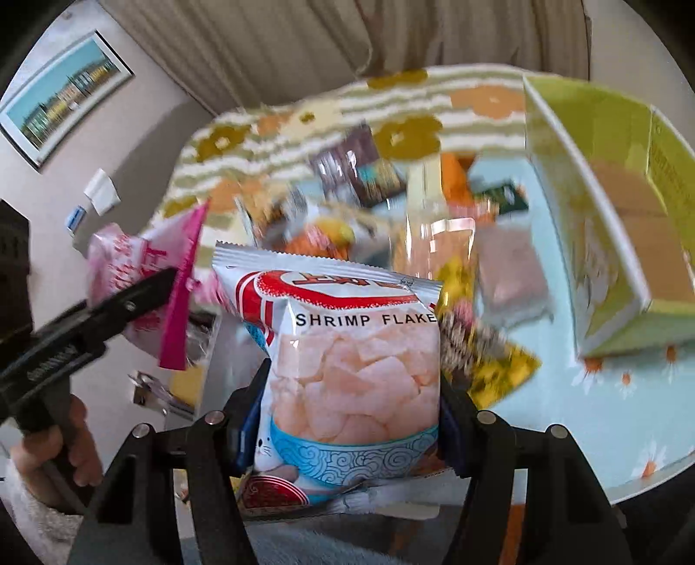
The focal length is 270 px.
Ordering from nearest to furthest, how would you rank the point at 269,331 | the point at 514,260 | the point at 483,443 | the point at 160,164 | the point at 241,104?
the point at 483,443 < the point at 269,331 < the point at 514,260 < the point at 160,164 < the point at 241,104

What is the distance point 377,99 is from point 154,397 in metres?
1.712

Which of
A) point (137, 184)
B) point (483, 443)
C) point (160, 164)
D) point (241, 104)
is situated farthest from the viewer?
point (241, 104)

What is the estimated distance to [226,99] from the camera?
1153mm

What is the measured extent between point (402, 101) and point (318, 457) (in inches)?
41.86

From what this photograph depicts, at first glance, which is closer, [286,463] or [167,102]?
[286,463]

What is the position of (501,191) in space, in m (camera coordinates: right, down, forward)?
(0.186, -0.129, 0.266)

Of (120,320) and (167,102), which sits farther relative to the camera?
(167,102)

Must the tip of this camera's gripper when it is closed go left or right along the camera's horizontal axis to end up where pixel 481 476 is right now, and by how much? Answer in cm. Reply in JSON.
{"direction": "right", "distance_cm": 3.2}

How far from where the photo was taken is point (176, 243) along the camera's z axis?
0.423 ft

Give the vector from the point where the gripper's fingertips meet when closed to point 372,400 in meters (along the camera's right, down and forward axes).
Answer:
(0.006, -0.006, -0.055)

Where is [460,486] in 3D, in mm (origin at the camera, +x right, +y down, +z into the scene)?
(94, 159, 166)

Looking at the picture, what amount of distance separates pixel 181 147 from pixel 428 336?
155.1cm

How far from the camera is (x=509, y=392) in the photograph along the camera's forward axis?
0.622 feet

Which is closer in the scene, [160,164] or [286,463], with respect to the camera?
[286,463]

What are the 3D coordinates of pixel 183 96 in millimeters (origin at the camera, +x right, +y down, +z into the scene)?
(-974, -1187, 998)

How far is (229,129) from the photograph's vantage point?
104.5 centimetres

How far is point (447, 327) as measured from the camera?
0.182 meters

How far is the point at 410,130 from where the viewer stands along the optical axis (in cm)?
66.8

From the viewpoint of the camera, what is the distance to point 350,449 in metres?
0.068

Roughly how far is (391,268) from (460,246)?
71mm

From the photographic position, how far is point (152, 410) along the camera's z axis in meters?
1.001

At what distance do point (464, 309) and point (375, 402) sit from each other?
133 millimetres

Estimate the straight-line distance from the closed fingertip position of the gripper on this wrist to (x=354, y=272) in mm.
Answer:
51

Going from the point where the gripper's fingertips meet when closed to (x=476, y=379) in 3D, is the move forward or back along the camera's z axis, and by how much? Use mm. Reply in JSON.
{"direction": "forward", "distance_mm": 47}

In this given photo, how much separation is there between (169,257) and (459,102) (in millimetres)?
960

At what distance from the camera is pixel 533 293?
0.188 m
